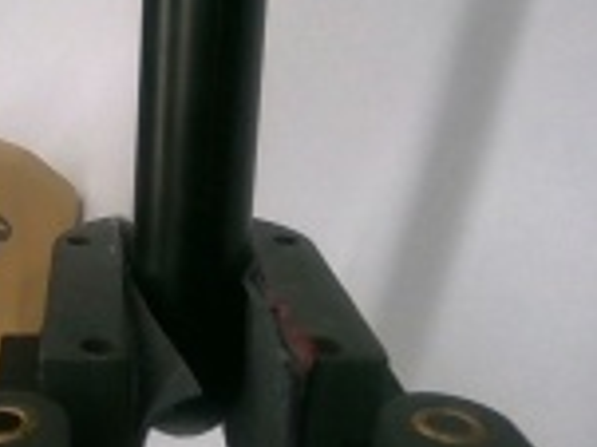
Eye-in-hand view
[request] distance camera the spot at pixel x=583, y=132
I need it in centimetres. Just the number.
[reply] 15.7
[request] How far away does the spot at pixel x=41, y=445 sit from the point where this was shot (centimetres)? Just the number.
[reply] 6.6
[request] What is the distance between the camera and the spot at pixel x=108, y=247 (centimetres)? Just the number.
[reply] 10.4
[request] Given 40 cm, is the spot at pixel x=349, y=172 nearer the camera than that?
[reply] yes
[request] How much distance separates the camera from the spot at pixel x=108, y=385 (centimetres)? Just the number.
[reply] 7.5
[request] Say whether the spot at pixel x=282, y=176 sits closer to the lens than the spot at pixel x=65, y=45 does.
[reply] yes
